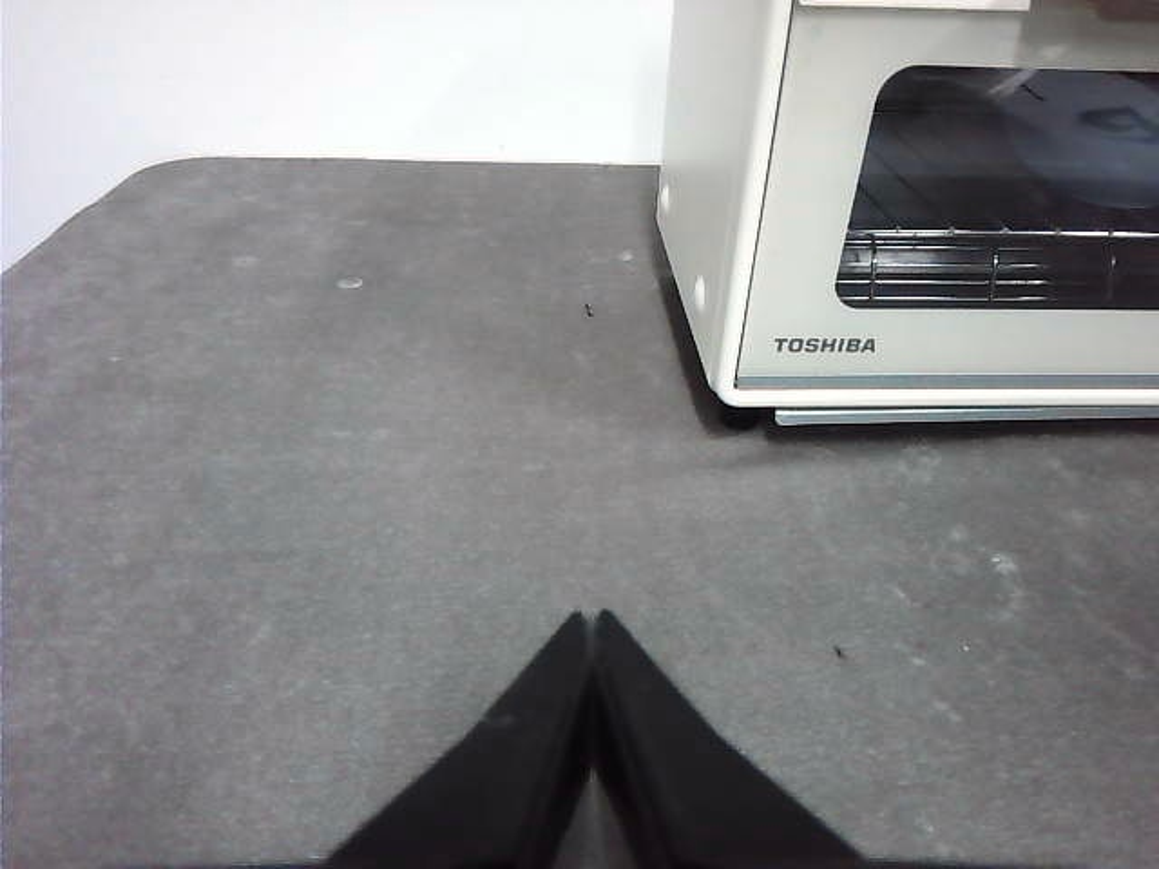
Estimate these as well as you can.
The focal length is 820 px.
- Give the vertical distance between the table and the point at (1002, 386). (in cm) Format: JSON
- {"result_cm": 3.5}
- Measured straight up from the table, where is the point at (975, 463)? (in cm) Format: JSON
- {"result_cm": 0.0}
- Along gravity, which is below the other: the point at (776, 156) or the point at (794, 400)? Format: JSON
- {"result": "point at (794, 400)"}
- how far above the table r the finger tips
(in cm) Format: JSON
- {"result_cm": 11.9}
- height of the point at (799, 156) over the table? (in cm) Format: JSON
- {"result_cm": 13.2}
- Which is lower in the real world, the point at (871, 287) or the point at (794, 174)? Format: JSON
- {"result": "point at (871, 287)"}
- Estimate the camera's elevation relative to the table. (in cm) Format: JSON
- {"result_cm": 21.3}
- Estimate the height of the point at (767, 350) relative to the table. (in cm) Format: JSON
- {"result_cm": 5.3}
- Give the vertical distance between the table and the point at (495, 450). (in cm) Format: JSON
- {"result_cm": 0.0}
